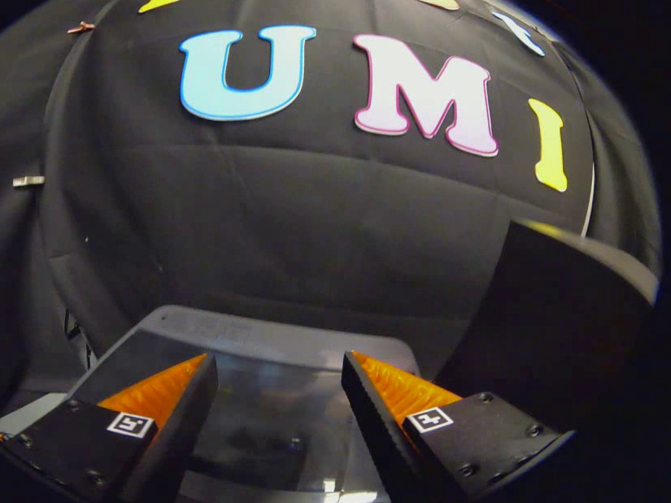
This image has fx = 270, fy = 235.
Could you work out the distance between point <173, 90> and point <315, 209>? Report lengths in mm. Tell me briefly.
The distance separating point <173, 90> and point <315, 209> is roughly 369 mm.
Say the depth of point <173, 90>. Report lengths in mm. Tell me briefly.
Point <173, 90> has a depth from the camera of 329 mm.
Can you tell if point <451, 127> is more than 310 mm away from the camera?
yes
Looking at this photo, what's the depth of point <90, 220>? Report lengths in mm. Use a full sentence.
From the viewpoint of this photo, point <90, 220> is 393 mm away.
